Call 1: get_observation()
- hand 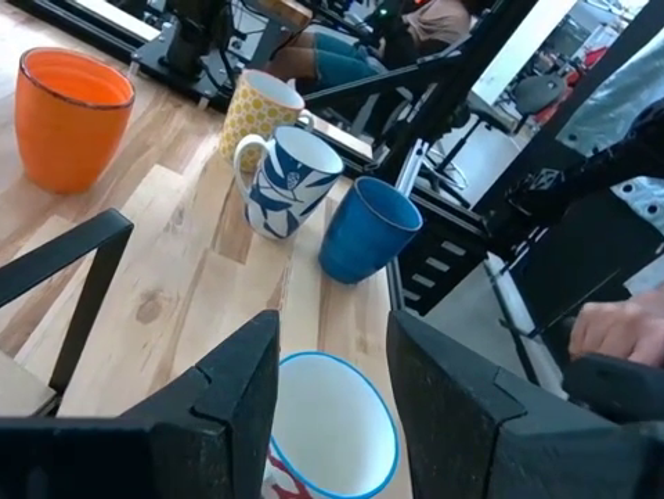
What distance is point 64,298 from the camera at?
324 mm

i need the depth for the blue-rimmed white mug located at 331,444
234 mm

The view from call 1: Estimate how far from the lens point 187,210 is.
472 mm

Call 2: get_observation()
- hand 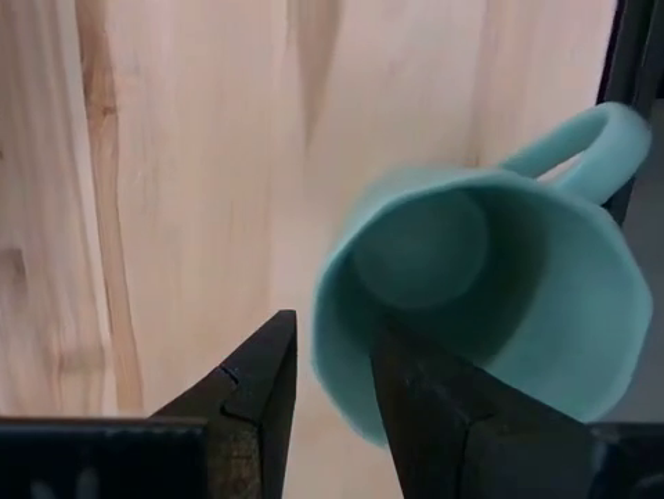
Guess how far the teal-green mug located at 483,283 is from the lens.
206 mm

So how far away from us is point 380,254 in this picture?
212 mm

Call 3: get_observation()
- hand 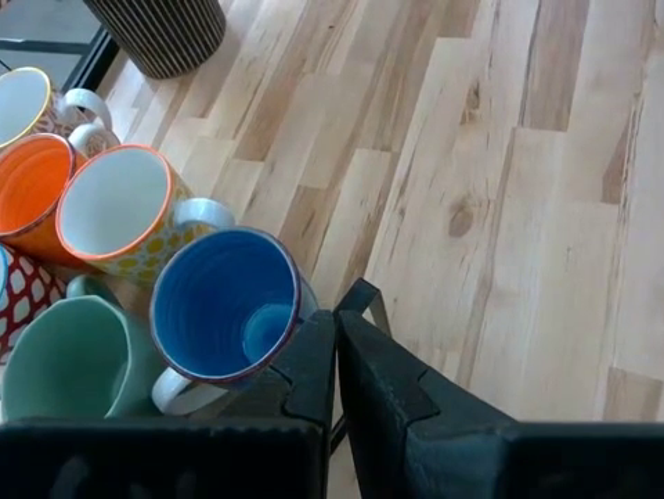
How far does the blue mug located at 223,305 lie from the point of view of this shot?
295 mm

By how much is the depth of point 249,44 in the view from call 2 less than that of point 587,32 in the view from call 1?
3193 mm

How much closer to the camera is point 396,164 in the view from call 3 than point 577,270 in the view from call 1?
2062 mm

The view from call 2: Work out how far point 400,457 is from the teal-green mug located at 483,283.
136 mm

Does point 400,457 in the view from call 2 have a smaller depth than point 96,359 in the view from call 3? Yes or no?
yes

